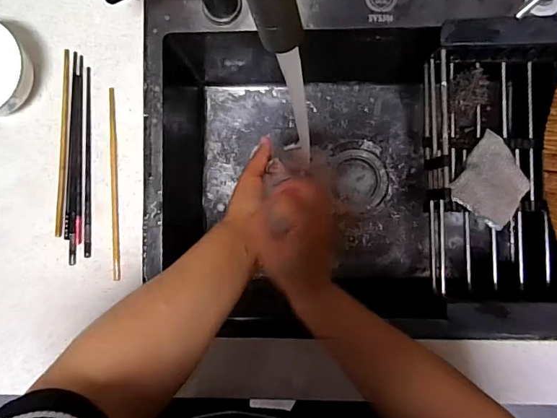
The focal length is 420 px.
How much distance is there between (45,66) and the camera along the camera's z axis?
1.718 ft

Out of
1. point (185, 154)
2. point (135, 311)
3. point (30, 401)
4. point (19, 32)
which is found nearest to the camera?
point (30, 401)

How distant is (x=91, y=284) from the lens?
1.696 feet

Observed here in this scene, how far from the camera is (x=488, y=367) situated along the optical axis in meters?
0.53

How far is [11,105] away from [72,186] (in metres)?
0.11

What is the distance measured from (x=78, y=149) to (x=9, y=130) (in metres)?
0.10

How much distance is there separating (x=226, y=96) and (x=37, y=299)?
0.42 meters

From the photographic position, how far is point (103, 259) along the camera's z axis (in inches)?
20.41

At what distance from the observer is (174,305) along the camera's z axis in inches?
13.96

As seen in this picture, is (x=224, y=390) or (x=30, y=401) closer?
(x=30, y=401)

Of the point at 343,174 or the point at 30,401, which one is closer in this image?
the point at 30,401

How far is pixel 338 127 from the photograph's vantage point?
742mm

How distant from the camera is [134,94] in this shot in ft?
1.71

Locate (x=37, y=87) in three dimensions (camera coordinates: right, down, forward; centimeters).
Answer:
(-30.5, -15.4, 52.1)

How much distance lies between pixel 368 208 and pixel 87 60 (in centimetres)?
48.4

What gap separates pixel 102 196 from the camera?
51.8cm

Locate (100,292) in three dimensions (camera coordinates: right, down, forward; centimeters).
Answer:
(-21.9, 10.1, 51.7)

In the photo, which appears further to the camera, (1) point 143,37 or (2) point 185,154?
(2) point 185,154

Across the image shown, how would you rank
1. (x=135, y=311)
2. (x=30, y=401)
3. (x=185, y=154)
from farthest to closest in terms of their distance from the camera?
(x=185, y=154) → (x=135, y=311) → (x=30, y=401)

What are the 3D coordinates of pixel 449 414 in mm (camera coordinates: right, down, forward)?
(128, 154, 331)

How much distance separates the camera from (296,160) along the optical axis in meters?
0.49

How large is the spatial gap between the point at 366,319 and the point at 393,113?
435 mm

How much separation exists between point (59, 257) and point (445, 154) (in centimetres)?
49.9
